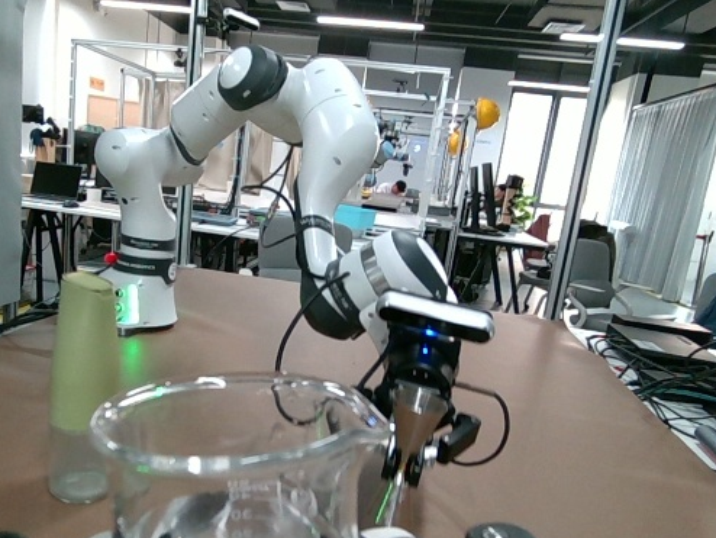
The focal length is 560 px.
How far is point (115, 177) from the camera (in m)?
1.032
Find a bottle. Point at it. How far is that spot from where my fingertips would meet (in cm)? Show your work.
Where the fingertips would meet: at (257, 496), depth ≈ 16.4 cm
Bottle: at (86, 356), depth ≈ 54.8 cm
Ahead = object depth - fingertip depth = 54.8 - 16.4 = 38.4 cm
Right of the fingertips ≈ -19.3 cm
Down from the fingertips ≈ 0.3 cm
Total distance = sqrt(ahead^2 + right^2 + down^2) = sqrt(38.4^2 + (-19.3)^2 + 0.3^2) = 43.0 cm
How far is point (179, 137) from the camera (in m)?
1.019
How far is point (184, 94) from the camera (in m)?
1.000
